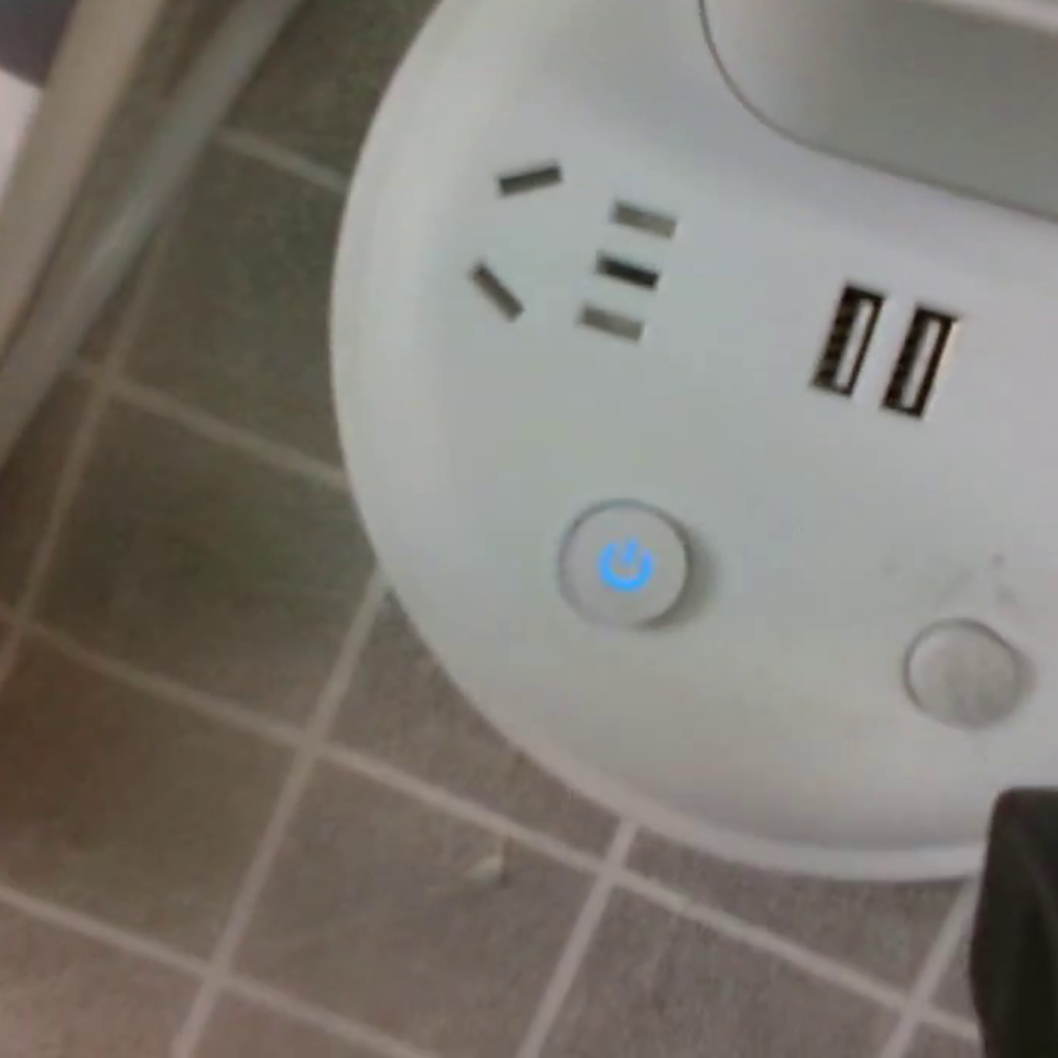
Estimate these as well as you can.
**Question:** How much jaw opening does the plain round button near (x=962, y=669) require?
**Answer:** Somewhere near 1.5 centimeters.

**Question:** From this vantage point, how far off is the plain round button near (x=962, y=669)?
**Answer:** That's 16.9 centimeters.

**Question:** How much distance separates the camera from the blue-lit power button near (x=625, y=568)?
**Answer:** Its depth is about 16.9 centimeters.

